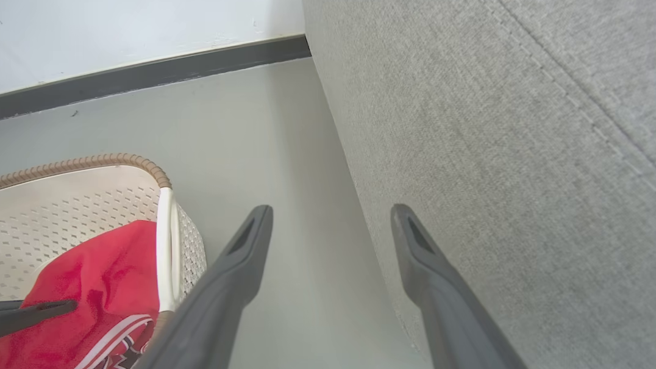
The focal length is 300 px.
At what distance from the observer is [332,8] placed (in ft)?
0.878

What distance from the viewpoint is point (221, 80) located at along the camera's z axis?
580 mm

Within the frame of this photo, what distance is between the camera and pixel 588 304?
0.087m

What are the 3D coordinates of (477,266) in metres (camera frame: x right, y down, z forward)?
(0.064, 0.035, 0.122)

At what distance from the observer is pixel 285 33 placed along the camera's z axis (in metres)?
0.550

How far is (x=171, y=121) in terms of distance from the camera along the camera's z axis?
538mm

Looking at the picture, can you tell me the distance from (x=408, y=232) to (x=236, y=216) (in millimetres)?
383

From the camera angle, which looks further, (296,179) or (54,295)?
(296,179)

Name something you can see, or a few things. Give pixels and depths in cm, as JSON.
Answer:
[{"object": "seat", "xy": [531, 114], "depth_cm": 10.3}]

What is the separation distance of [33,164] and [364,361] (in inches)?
24.11

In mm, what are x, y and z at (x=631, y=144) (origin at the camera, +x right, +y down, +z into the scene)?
(90, -12, 83)

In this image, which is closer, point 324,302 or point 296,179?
point 324,302

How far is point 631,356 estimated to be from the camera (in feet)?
0.264

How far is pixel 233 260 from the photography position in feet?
0.276

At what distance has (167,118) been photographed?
21.35 inches

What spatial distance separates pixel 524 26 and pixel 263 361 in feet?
1.272

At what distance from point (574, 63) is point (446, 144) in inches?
2.07

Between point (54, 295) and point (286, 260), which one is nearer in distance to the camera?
point (54, 295)
